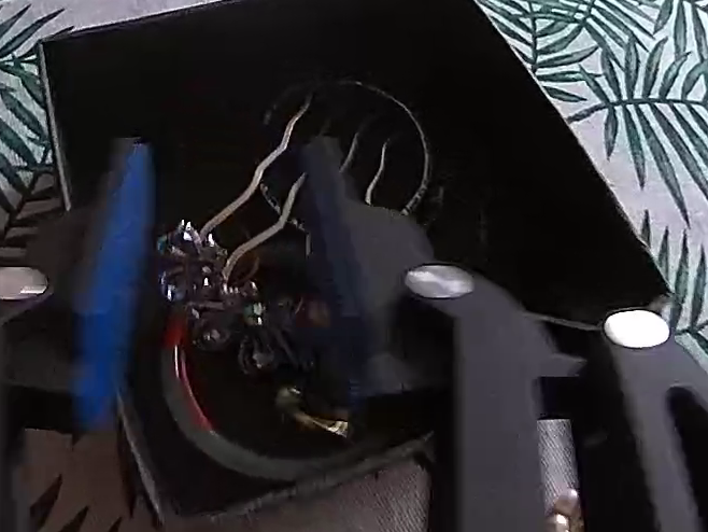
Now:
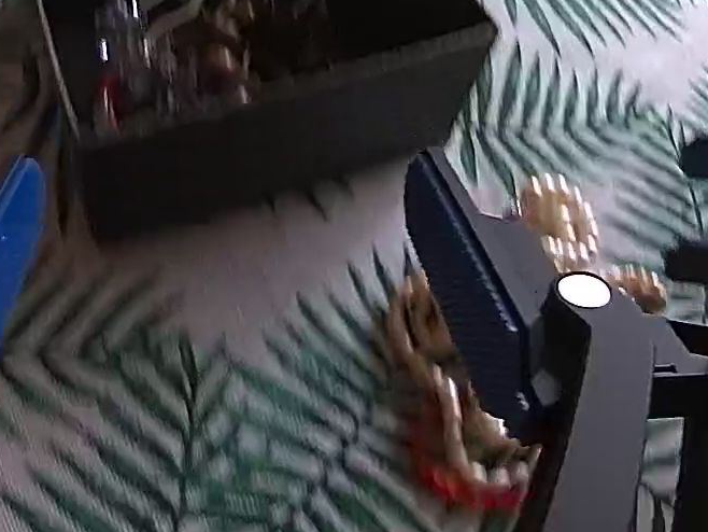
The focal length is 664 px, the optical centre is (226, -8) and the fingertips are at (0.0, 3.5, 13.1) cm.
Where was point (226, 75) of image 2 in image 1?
[328, 335]
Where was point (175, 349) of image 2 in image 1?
out of view
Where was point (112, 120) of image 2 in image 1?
[187, 389]
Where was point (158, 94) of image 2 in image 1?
[241, 344]
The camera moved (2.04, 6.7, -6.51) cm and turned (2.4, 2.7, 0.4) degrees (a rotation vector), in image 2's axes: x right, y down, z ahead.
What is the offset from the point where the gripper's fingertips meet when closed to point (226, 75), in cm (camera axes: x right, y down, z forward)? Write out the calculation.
Same point in image 1: (328, 335)
Lens distortion: too large to triangulate
Depth by eye ≈ 21.5 cm
Right of the camera = (x − centre x) × depth ÷ focal length = (226 − 226) × 21.5 ÷ 664 = 0.0 cm
Down from the camera = (y − centre y) × depth ÷ focal length = (75 − (-8)) × 21.5 ÷ 664 = 2.7 cm
From the fingertips = (right, down, depth) − fingertips = (0.0, 2.7, 21.5) − (0.0, 3.5, 13.1) = (0.0, -0.8, 8.4) cm
Between the fingers? no
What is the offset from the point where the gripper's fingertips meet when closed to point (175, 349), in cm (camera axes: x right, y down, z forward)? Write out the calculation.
Same point in image 1: out of view, so can't triangulate
Depth by eye ≈ 16.6 cm
Right of the camera ≈ -1.4 cm
Down from the camera ≈ 10.0 cm
From the fingertips = (right, down, depth) − fingertips = (-1.4, 10.0, 16.6) − (0.0, 3.5, 13.1) = (-1.4, 6.5, 3.5) cm
Between the fingers? no
